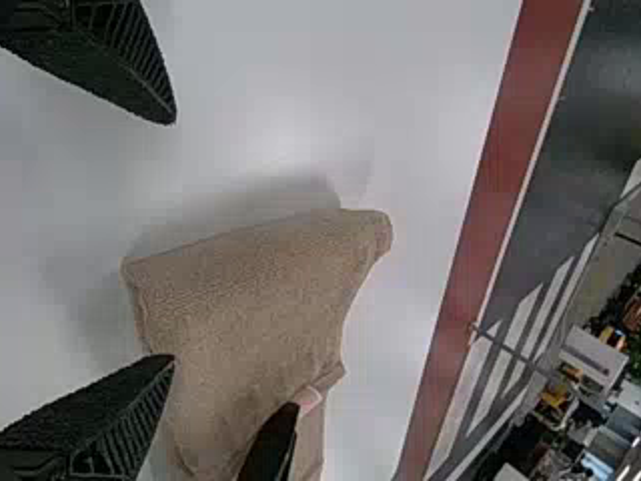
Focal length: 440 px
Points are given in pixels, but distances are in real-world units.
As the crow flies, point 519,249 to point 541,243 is 0.60 m.
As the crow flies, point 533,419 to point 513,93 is 8.13 m.
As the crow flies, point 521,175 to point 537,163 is 0.22 m.
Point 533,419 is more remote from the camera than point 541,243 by 4.32 m.
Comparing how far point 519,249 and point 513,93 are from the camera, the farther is point 519,249.
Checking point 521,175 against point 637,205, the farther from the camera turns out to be point 637,205.
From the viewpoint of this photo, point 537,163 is 2.97 m away.
